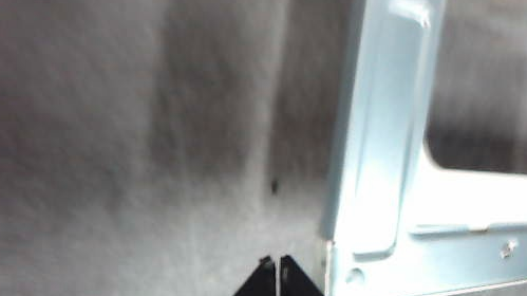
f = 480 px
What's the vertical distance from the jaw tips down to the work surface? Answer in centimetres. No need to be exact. 4
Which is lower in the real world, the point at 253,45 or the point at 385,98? point at 253,45
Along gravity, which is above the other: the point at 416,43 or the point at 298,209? point at 416,43
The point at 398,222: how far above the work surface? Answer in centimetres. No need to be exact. 4
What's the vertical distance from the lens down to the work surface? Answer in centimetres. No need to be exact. 14
